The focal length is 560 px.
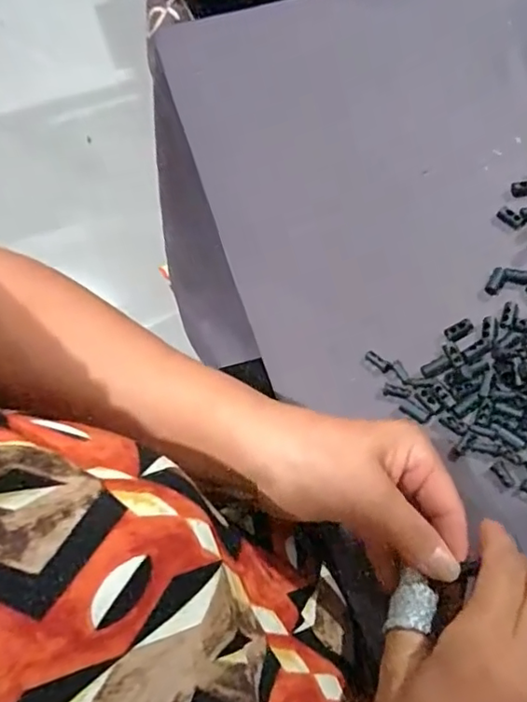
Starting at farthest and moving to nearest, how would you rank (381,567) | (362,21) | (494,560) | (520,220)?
(362,21)
(520,220)
(381,567)
(494,560)

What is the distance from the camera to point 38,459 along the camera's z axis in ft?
0.662

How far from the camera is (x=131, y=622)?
192 millimetres

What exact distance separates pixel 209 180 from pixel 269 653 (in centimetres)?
52.2

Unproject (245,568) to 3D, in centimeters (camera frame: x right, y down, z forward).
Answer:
(-0.5, 10.0, 24.8)

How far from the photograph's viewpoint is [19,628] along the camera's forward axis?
0.178 meters

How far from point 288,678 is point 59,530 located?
0.127 metres

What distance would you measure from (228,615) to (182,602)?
24 mm

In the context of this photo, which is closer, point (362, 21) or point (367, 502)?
point (367, 502)

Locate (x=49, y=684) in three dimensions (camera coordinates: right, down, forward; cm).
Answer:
(-6.3, 10.4, 17.6)

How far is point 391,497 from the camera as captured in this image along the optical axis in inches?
9.73

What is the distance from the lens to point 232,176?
0.648 metres

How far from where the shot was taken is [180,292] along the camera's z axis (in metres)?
0.767

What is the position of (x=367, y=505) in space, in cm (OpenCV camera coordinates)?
(5.0, 7.3, 24.7)

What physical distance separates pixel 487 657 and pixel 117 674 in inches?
5.56

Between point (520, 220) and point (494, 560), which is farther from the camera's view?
point (520, 220)

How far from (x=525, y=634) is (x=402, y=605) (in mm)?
58

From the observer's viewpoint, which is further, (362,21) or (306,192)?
(306,192)

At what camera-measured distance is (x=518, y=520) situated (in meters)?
0.315

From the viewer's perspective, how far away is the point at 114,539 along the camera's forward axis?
0.203 meters

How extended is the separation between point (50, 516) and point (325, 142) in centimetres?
52.6

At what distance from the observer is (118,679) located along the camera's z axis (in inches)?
7.25

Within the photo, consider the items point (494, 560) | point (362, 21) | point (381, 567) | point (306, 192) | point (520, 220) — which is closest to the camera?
point (494, 560)
